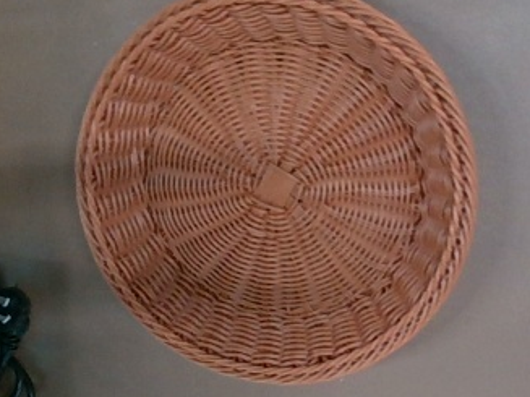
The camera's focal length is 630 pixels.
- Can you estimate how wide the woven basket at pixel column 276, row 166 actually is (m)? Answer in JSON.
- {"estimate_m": 0.291}
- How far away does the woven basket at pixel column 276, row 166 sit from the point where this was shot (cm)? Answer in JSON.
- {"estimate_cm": 48.8}
